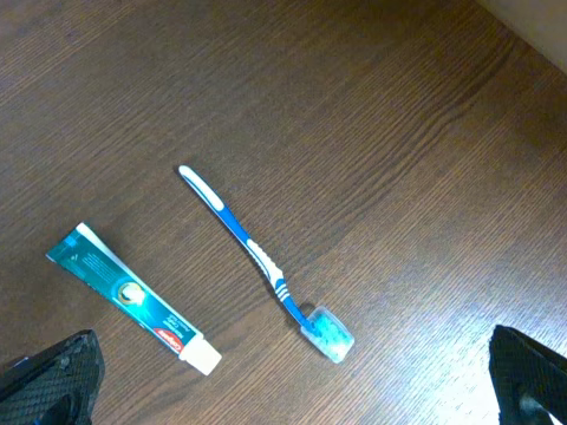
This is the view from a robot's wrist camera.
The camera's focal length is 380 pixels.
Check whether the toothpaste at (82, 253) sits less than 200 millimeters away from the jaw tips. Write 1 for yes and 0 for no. 0
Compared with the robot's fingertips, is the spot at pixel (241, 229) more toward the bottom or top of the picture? Top
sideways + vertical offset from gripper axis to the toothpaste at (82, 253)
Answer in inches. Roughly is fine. Left: 6 inches, down: 3 inches
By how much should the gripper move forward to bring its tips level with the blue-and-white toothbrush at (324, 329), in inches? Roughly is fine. 6 inches
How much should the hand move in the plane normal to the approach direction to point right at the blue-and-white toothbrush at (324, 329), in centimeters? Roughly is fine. Right: 3 centimeters, down: 12 centimeters
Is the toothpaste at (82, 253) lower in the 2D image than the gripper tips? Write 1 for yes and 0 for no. 0
